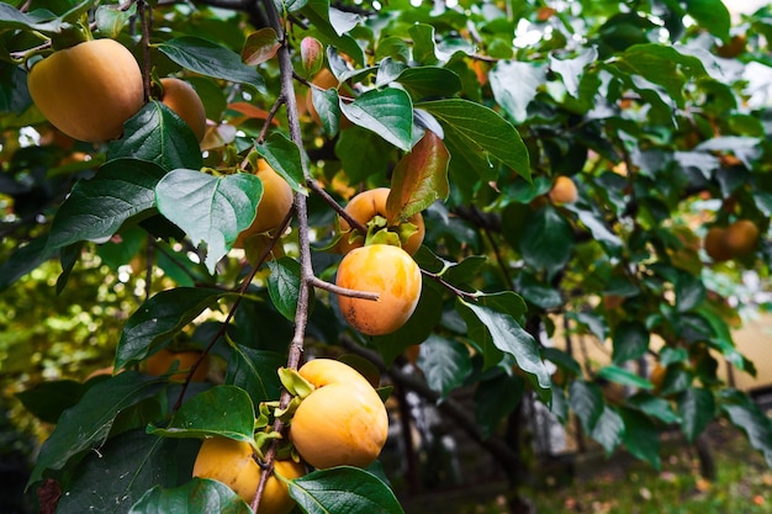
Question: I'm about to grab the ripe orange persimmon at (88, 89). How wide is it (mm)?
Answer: It measures about 75 millimeters.

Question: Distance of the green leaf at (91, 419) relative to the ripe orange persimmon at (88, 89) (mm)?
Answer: Roughly 226 millimeters.

